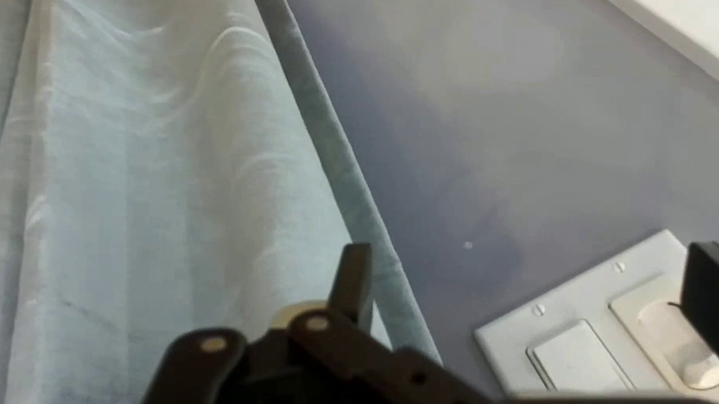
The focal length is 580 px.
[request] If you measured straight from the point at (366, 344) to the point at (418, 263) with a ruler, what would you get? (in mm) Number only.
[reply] 219
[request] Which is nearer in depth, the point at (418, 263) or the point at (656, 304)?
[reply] point at (656, 304)
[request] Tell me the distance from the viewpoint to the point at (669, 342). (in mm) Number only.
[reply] 246
